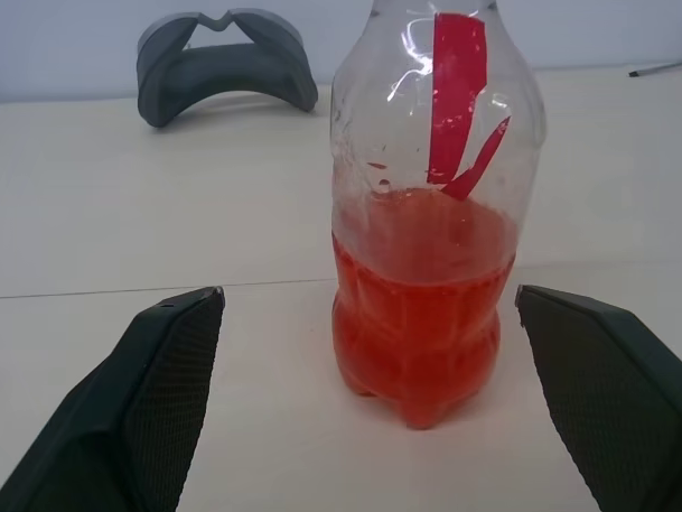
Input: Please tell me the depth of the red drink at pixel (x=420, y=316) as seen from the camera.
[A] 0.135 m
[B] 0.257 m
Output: [A]
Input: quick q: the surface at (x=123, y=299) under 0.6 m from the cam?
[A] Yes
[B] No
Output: [A]
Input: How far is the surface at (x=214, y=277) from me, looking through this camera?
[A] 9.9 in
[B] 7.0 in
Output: [A]
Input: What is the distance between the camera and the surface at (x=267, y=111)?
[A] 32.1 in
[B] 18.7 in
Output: [B]
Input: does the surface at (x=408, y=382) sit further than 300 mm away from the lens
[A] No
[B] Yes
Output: [A]
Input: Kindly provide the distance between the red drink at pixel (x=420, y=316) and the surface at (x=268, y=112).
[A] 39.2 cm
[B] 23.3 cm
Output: [A]
